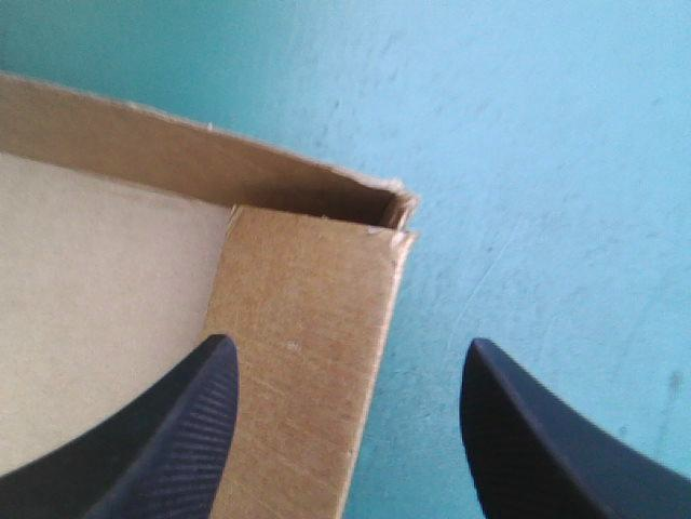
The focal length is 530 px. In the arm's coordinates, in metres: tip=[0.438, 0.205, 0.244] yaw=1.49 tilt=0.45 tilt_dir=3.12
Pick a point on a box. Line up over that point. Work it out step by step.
Box: at (157, 231)
Going straight down, the gripper lands at: (351, 344)
Error right in the image ≈ -0.102 m
Error up in the image ≈ 0.045 m
Image right, in the arm's axes = (cos(yaw), sin(yaw)) = (cos(1.49), sin(1.49)) = (0.081, 0.997)
Image up, in the arm's axes = (-sin(yaw), cos(yaw)) = (-0.997, 0.081)
Move = error right * image right + error up * image up = -0.102 * (0.081, 0.997) + 0.045 * (-0.997, 0.081) = (-0.053, -0.098) m
New position = tip + move = (0.438, 0.205) + (-0.053, -0.098) = (0.385, 0.107) m
Distance to move = sqrt((-0.053)^2 + (-0.098)^2) = 0.111 m
Lined up before the move (within 0.02 m)? 0.111 >= 0.02, so no
